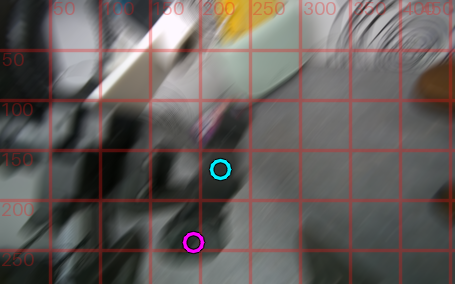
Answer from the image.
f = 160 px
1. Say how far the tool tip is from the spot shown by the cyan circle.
approx. 1.4 inches
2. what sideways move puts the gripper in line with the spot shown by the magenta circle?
left: 0.7 inches
